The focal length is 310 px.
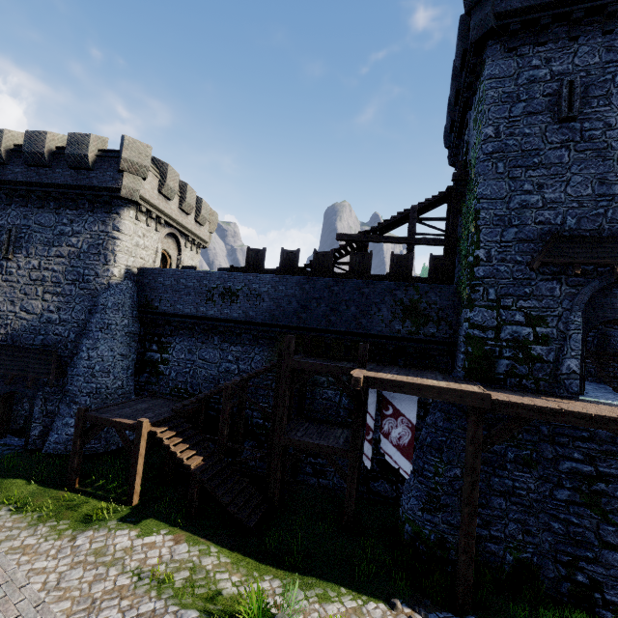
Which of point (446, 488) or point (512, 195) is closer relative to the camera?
point (446, 488)

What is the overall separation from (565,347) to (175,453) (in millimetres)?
14757

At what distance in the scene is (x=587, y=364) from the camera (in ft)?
55.7

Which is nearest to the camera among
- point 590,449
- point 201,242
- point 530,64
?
point 590,449

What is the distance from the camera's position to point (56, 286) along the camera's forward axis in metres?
17.1

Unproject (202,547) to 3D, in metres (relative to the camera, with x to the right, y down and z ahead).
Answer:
(-3.42, 7.67, 9.91)

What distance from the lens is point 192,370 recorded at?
57.8 ft

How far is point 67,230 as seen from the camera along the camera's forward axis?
17312 mm

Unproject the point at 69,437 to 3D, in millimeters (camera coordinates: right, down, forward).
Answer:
(-11915, 6401, 15344)

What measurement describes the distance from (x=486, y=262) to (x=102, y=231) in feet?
62.9

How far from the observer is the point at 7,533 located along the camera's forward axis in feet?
32.8

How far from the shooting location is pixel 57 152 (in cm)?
1702

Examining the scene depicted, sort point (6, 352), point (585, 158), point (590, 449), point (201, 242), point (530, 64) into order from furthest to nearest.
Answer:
point (201, 242) → point (6, 352) → point (530, 64) → point (585, 158) → point (590, 449)

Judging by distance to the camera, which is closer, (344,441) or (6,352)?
(344,441)

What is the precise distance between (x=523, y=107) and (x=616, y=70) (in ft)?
9.69

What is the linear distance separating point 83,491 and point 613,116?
80.0ft

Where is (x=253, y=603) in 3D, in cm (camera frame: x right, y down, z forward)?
(-128, 682, 714)

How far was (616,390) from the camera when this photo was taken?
42.6 feet

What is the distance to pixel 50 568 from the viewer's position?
344 inches

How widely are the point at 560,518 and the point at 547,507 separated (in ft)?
1.28

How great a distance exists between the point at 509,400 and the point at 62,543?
1440 cm

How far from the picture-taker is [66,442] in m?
15.3

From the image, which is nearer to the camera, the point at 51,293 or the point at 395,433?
the point at 395,433
